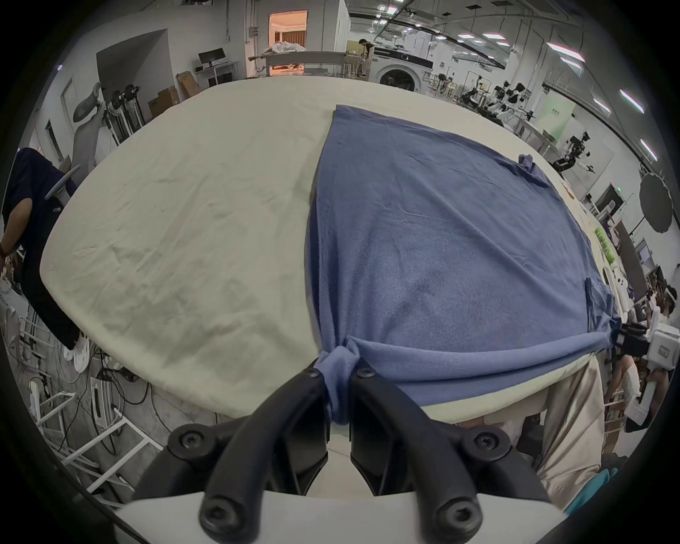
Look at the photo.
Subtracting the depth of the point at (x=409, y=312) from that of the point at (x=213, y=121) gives 14 cm.
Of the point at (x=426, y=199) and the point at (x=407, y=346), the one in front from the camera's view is the point at (x=407, y=346).
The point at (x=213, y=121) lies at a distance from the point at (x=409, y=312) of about 49 cm.
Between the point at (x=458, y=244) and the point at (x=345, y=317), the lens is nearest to the point at (x=345, y=317).
